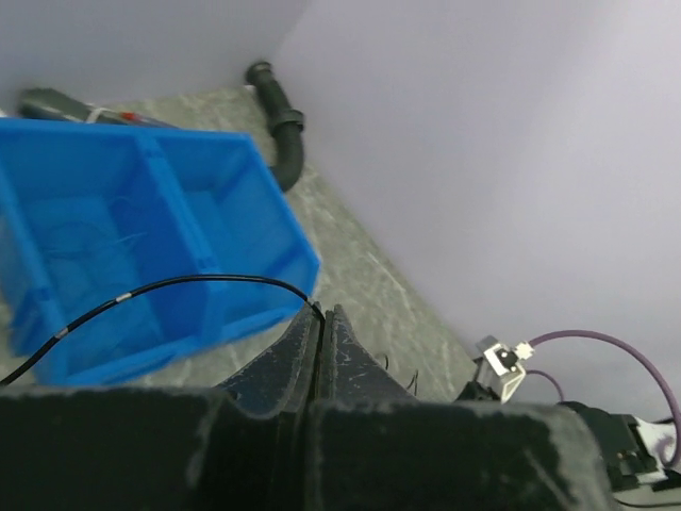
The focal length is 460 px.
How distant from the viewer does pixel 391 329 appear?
774 millimetres

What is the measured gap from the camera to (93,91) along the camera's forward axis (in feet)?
1.963

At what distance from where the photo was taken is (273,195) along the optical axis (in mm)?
588

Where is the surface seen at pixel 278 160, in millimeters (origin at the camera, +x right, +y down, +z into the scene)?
(-106, -163, 792)

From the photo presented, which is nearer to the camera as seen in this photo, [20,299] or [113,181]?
[20,299]

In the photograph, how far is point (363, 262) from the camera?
2.702 feet

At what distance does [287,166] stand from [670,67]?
56.5cm

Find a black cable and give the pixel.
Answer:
[172,280]

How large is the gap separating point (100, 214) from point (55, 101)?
0.447 ft

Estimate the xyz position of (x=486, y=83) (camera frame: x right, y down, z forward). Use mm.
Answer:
(231, -270, 719)

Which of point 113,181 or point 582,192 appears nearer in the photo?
point 113,181

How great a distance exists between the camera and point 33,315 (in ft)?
1.175

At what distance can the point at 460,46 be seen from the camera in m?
0.715

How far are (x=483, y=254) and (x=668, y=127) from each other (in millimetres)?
335

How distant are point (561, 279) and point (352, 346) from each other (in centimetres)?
78.2

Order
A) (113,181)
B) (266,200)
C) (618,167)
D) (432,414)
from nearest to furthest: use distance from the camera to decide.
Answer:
(432,414) < (113,181) < (266,200) < (618,167)

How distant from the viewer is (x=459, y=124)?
30.01 inches

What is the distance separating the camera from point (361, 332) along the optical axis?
72.2 cm
